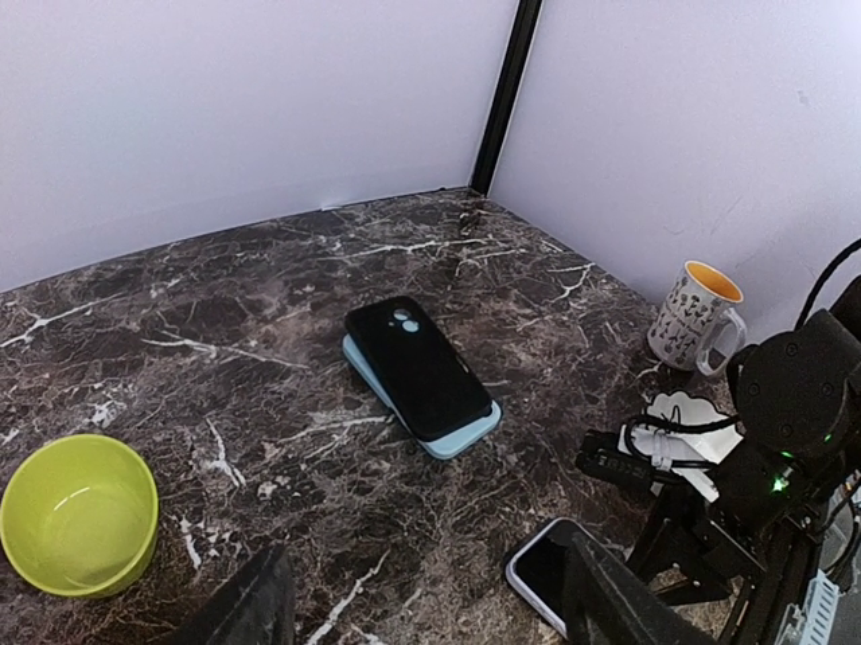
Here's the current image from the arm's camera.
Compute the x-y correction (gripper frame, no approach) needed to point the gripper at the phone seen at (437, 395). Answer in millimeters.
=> right: 11, down: 123
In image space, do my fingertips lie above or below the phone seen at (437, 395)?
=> below
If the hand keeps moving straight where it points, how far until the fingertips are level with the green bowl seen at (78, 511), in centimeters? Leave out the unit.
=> 10.2
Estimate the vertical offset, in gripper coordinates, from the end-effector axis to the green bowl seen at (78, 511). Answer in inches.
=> down: 5.0
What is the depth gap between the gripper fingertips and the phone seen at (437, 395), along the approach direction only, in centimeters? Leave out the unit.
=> 26.5
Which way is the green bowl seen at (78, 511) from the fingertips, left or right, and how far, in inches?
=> left: 9.3
